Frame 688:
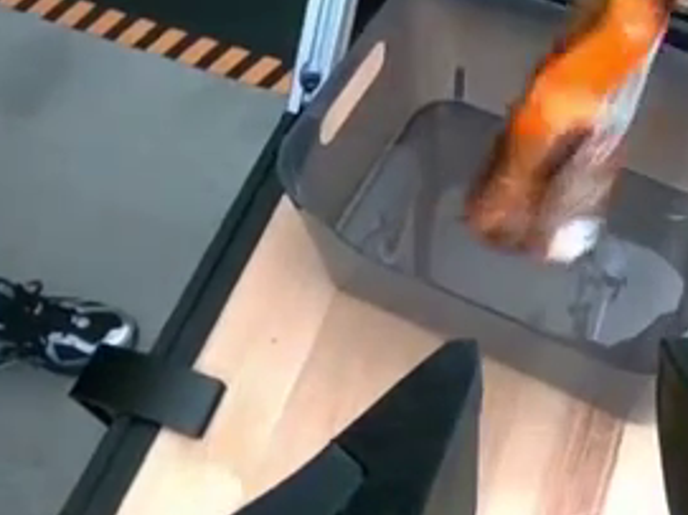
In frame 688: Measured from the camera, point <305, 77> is 42.4 centimetres away.
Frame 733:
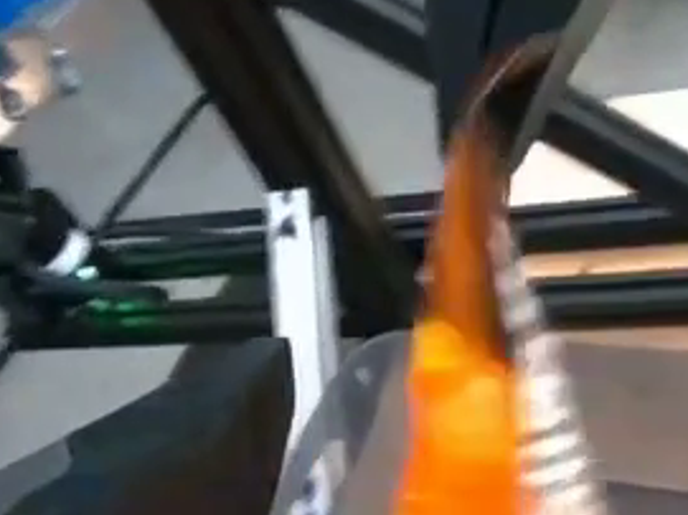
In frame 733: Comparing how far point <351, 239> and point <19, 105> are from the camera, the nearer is point <351, 239>.
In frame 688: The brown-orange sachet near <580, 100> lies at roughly 22.9 centimetres from the camera.
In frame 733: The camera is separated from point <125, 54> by 346.3 centimetres.
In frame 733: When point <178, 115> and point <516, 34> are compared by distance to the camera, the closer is point <516, 34>.
